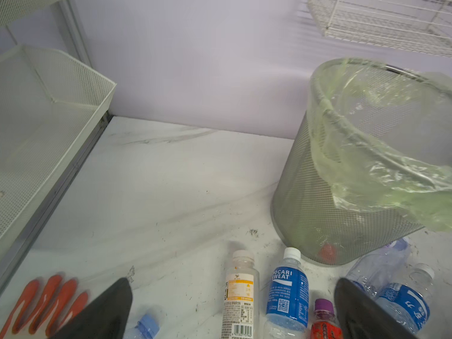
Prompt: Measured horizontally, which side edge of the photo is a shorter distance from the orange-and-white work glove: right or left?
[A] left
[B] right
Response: A

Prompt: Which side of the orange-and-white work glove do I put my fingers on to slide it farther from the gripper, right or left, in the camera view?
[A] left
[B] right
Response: B

